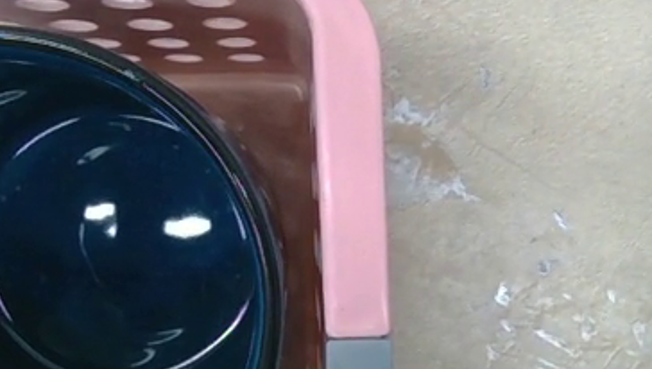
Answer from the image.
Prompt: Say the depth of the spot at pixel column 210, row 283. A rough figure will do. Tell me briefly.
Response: The range from the camera to the spot at pixel column 210, row 283 is 20 centimeters.

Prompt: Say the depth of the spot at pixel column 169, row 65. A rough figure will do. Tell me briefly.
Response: The range from the camera to the spot at pixel column 169, row 65 is 19 centimeters.

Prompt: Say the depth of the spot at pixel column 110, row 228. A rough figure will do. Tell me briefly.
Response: The range from the camera to the spot at pixel column 110, row 228 is 20 centimeters.

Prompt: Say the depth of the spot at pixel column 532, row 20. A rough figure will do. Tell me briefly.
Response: The range from the camera to the spot at pixel column 532, row 20 is 21 centimeters.

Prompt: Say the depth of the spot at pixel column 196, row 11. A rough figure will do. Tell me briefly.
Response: The range from the camera to the spot at pixel column 196, row 11 is 15 centimeters.

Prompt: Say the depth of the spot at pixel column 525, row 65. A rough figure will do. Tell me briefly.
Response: The range from the camera to the spot at pixel column 525, row 65 is 21 centimeters.

